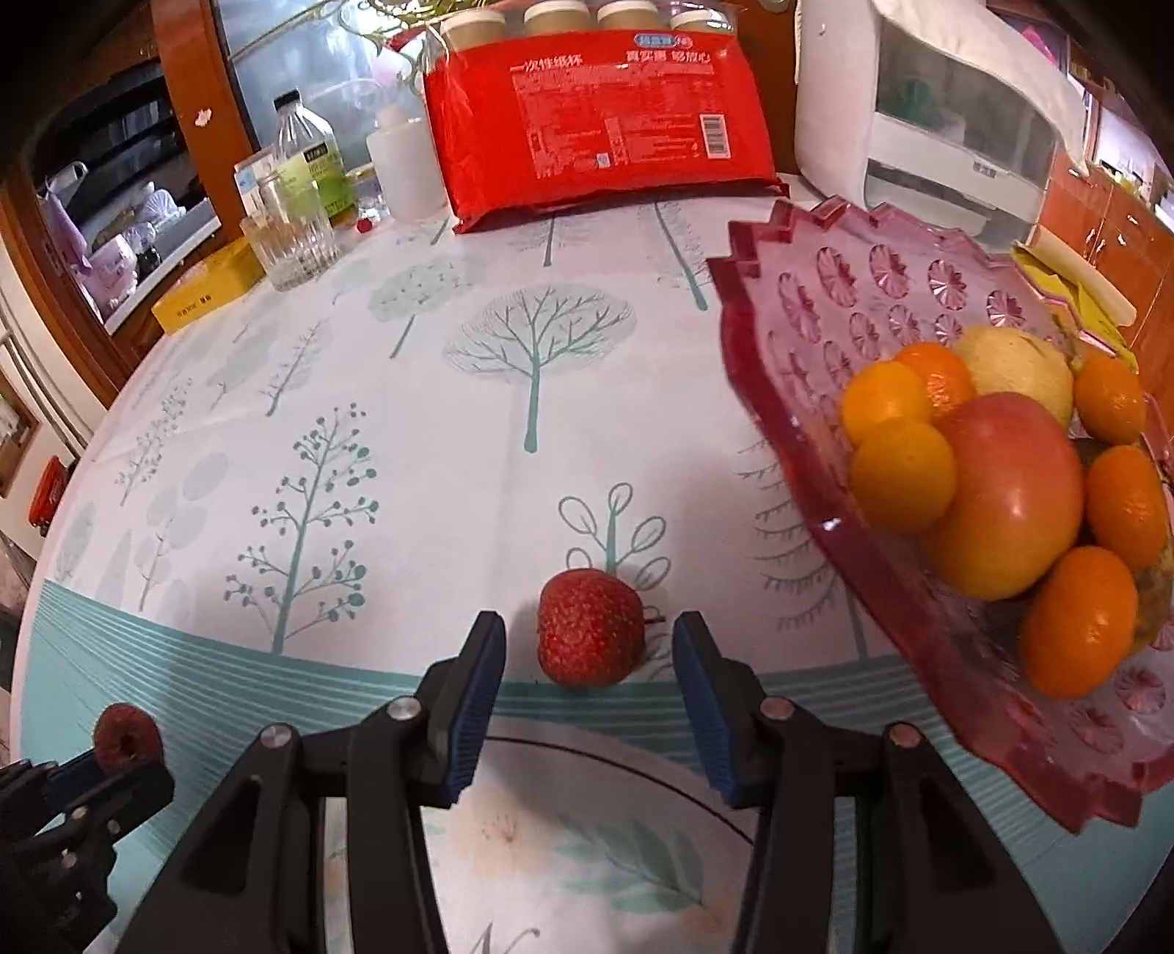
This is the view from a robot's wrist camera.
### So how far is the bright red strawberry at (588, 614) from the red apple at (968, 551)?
~11.0 centimetres

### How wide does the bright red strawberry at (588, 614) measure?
Close to 2.7 centimetres.

